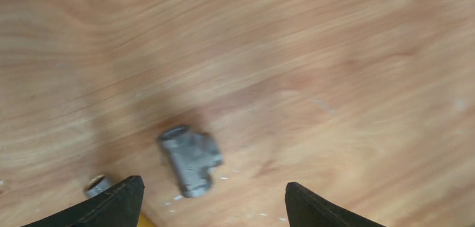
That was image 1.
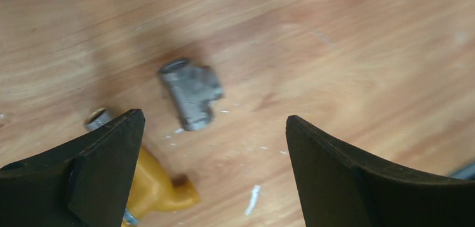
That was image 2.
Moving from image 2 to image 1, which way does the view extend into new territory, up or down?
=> up
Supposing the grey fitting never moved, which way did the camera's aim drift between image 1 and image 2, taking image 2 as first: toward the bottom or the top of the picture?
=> the top
